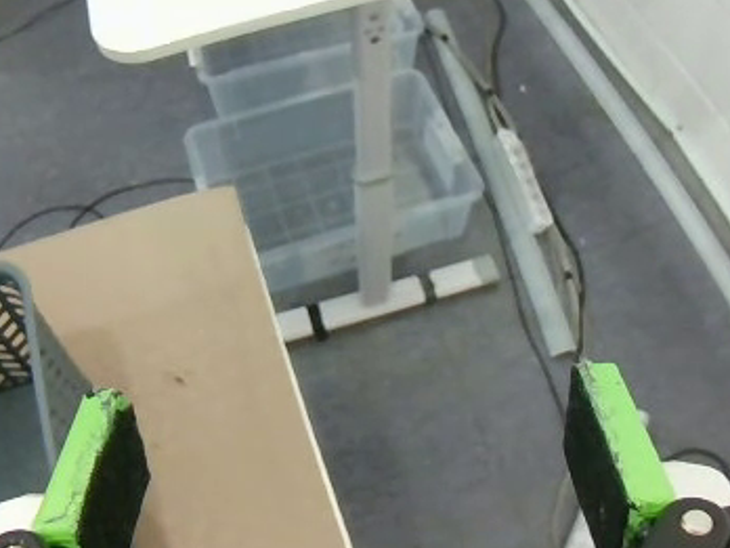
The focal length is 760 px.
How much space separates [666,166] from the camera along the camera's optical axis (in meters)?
1.626

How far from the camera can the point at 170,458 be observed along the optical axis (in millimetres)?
457

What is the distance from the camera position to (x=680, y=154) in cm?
160.2

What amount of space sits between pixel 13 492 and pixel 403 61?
4.739ft

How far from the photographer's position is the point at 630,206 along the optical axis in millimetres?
1606

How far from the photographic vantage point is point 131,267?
52.4cm

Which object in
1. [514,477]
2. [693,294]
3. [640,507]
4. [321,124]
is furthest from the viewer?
[321,124]

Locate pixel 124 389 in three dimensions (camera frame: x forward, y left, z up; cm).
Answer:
(48.0, 15.6, -7.6)

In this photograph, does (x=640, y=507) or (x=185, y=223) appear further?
(x=185, y=223)

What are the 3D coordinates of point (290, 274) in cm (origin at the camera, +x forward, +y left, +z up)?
(145.0, 14.1, -0.1)

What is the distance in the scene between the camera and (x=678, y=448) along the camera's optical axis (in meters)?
1.338

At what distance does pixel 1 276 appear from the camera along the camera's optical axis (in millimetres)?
381

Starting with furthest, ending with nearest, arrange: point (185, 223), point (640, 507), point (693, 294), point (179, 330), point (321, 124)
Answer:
point (321, 124) → point (693, 294) → point (185, 223) → point (179, 330) → point (640, 507)

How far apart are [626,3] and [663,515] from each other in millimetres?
1741

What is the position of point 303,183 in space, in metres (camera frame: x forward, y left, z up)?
(1.631, 0.133, 0.193)

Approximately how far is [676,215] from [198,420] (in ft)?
4.552

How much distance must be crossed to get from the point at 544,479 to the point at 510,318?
0.329 m

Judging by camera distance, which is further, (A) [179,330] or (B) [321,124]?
(B) [321,124]

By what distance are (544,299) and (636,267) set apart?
220 mm

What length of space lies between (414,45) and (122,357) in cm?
139.7

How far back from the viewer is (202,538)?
17.00 inches

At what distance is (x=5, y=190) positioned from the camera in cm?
169.8
